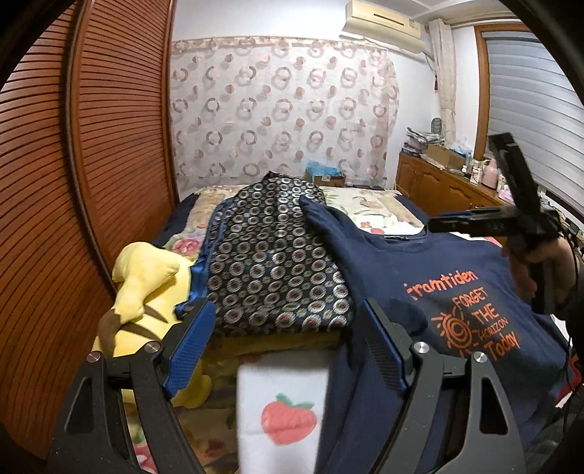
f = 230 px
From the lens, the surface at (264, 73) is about 1.54 metres away.
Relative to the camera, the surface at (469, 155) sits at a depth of 1.39 metres.
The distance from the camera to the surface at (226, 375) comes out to 0.40 metres.
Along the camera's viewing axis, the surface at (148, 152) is 0.82 metres out.
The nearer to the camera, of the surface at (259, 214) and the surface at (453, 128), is the surface at (259, 214).
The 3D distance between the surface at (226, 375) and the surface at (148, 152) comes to 0.95 metres.
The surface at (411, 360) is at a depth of 0.06 metres.
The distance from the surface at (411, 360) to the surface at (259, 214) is 0.30 metres.
